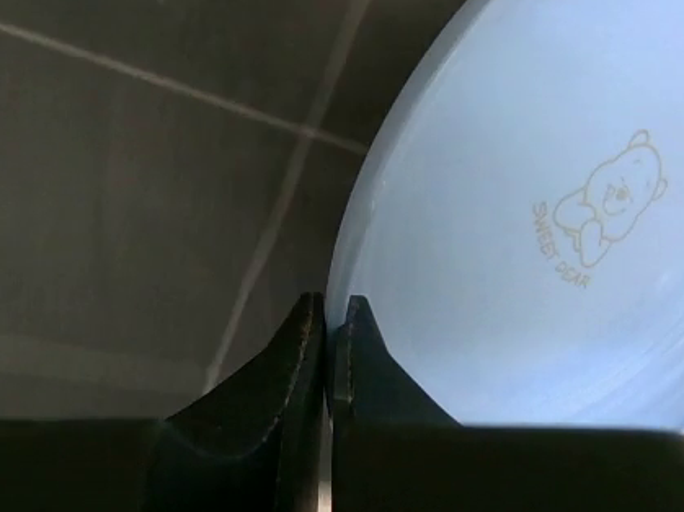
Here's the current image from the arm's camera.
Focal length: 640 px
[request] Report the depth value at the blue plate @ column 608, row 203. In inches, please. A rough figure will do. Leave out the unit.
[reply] 7
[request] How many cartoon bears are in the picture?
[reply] There is one cartoon bear.
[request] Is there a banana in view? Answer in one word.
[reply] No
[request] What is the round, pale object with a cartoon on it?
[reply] It looks like a pale plate or shallow bowl.
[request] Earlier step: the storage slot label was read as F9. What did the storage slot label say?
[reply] It said F9.
